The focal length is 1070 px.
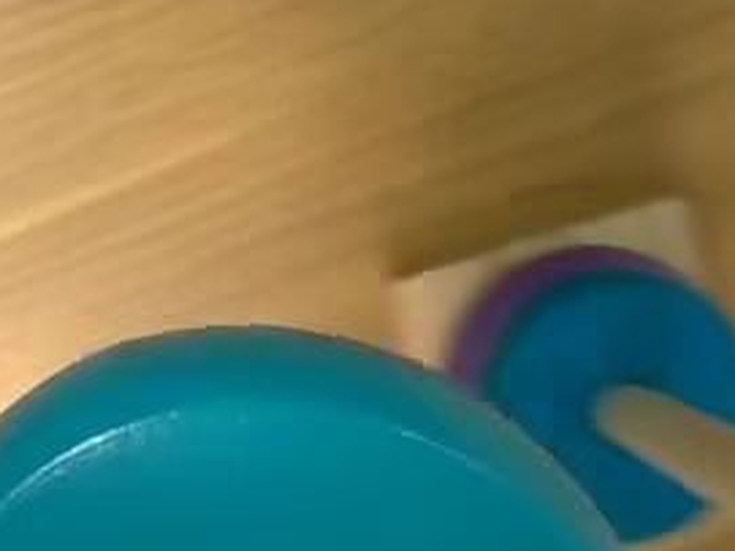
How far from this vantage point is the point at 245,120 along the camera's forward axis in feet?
0.99

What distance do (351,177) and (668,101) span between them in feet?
0.30

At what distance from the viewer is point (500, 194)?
12.23 inches

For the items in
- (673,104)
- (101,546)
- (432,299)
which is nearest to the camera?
(101,546)

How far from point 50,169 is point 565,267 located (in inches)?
5.69

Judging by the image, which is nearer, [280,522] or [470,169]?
[280,522]

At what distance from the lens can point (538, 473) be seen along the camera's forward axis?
79 mm

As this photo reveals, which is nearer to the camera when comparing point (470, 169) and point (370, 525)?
point (370, 525)

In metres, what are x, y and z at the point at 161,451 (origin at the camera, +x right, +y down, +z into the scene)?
(-0.014, 0.012, 0.071)

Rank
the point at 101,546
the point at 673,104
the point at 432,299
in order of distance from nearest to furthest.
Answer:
1. the point at 101,546
2. the point at 432,299
3. the point at 673,104

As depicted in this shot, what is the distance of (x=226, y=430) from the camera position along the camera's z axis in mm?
72

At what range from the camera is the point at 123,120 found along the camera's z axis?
298 millimetres

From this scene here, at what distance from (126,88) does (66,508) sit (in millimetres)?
242

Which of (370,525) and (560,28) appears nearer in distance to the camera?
(370,525)

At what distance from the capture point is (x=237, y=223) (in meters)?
0.30

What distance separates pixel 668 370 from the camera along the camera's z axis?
254 millimetres

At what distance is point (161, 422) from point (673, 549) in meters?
0.28

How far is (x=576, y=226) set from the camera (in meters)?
0.31

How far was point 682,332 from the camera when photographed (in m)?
0.25

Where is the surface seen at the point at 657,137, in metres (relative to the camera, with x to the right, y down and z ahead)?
(0.082, -0.039, 0.314)

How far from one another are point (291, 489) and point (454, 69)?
0.812ft

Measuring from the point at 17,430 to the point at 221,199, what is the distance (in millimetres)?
231

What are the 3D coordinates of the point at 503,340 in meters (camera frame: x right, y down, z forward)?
(0.032, 0.016, 0.257)
